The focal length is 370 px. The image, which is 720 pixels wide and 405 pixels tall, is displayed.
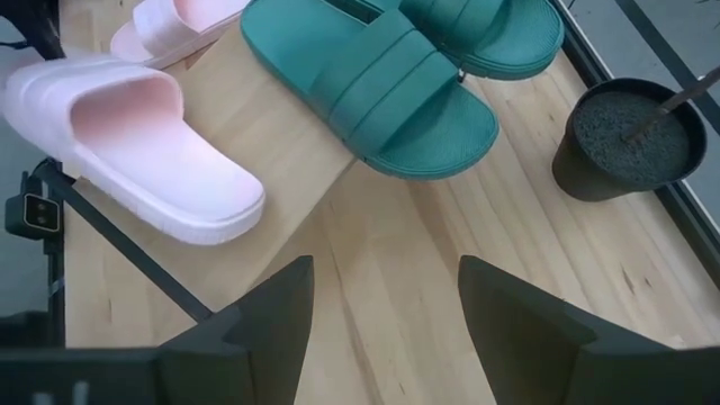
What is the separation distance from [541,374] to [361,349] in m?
0.359

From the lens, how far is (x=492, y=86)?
500 millimetres

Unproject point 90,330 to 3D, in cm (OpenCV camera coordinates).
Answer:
(-32.0, 14.9, 43.4)

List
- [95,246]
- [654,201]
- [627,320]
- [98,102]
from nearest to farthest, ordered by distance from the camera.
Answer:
1. [98,102]
2. [627,320]
3. [654,201]
4. [95,246]

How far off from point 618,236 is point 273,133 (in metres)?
0.401

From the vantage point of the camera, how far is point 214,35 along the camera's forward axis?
558mm

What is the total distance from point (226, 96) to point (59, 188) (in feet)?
0.520

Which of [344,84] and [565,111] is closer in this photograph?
[344,84]

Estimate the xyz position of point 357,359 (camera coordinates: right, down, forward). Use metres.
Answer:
(0.000, 0.169, 0.399)

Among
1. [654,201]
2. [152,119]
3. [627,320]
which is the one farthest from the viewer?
[654,201]

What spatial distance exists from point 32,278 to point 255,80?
39.9 cm

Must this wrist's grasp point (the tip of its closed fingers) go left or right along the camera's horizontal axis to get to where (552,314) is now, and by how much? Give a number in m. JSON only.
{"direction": "right", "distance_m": 0.026}

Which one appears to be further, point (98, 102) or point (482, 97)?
point (482, 97)

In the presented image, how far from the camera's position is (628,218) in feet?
1.394

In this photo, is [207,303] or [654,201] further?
[654,201]

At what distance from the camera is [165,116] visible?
30.5 cm

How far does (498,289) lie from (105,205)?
1.052ft

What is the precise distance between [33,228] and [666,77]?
201.9cm

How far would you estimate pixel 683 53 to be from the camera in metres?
1.497

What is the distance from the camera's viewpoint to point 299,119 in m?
0.337

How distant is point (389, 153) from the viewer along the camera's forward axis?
29.0 cm

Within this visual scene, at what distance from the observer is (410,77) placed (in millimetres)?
276

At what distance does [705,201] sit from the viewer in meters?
0.412

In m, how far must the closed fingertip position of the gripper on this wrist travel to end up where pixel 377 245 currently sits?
0.332

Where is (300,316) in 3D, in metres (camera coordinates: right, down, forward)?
(-0.013, 0.026, 0.087)

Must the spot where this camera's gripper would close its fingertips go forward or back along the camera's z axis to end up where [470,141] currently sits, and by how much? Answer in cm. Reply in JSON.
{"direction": "forward", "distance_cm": 17.7}

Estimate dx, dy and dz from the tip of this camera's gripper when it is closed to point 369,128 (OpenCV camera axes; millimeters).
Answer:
(-1, -77, 169)
